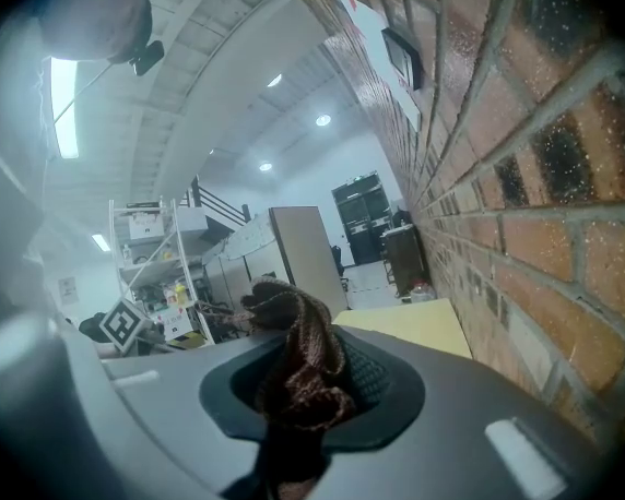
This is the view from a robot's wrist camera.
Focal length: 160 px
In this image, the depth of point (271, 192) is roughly 612 cm.
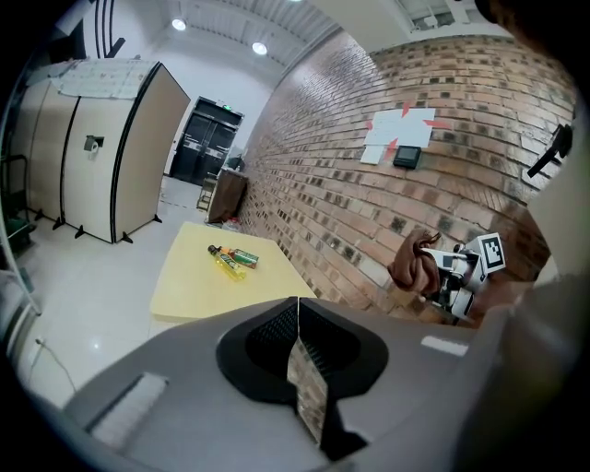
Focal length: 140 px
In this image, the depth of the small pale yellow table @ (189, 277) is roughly 38 cm.
